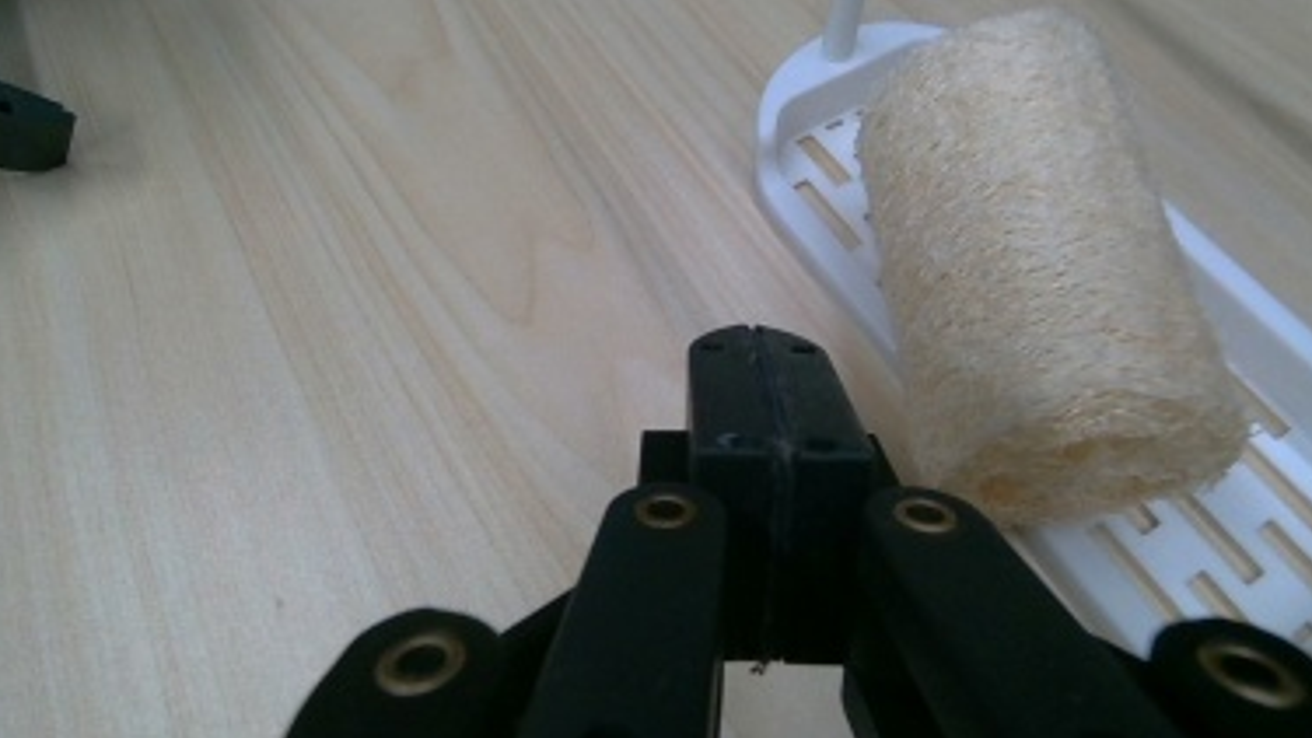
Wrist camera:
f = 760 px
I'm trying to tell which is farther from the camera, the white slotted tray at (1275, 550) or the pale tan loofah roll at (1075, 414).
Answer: the white slotted tray
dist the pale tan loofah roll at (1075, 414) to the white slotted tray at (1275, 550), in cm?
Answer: 7.0 cm
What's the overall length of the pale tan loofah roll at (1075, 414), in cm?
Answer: 8.5 cm
